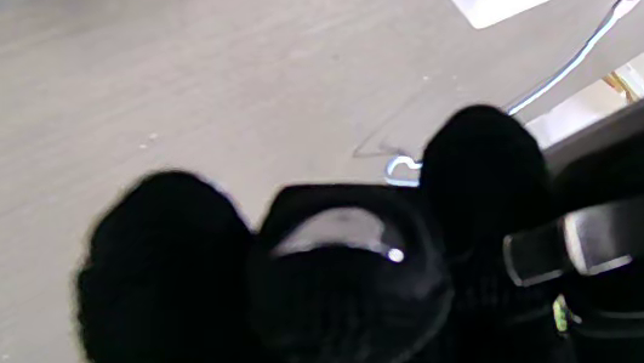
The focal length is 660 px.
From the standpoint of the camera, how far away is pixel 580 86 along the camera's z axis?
651 millimetres

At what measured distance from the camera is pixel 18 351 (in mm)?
265

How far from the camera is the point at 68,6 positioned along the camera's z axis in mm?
113

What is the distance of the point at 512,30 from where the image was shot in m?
0.293

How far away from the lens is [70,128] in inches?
5.75

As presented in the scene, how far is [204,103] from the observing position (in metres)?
0.171

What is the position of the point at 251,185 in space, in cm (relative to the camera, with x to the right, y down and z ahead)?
(-2.4, 0.2, 25.6)

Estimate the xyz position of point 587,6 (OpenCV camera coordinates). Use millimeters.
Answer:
(141, -93, 339)

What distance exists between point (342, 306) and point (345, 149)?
0.771 ft

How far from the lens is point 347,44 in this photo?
0.192 meters

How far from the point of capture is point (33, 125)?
137 millimetres

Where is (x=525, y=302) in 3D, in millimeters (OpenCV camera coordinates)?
(27, 16, 84)

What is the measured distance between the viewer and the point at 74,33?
0.120 m

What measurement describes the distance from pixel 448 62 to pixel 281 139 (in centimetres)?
8.5

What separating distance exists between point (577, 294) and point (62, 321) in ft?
0.731
